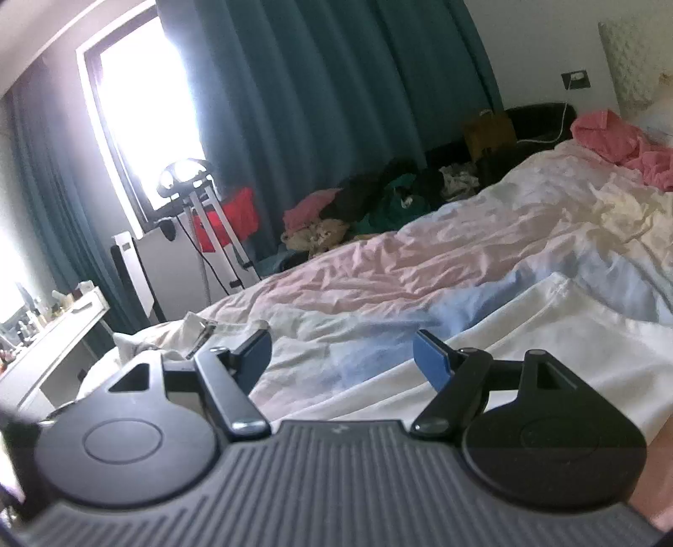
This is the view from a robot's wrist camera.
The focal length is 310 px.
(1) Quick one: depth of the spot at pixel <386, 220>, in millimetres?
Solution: 1251 mm
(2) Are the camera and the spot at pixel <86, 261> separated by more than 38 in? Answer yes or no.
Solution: Yes
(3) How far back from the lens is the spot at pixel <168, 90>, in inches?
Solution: 58.2 in
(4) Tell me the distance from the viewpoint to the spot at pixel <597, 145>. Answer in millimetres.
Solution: 584 mm
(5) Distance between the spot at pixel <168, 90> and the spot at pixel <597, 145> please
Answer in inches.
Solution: 82.5 in
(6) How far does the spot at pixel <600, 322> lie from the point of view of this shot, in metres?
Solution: 0.260 m
